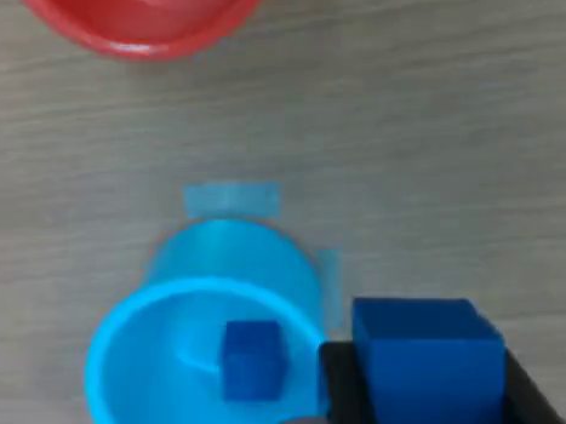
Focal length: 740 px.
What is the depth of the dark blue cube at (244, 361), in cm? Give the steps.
Physical size ≈ 3.0 cm
Endpoints: (221, 361), (286, 361)
Apparent size = 286 − 221 = 65 px
Distance from the camera = focal length × physical size / apparent size = 740 × 3.0 / 65 = 34.2 cm
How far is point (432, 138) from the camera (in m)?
0.325
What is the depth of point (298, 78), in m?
0.321
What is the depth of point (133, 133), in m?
0.335
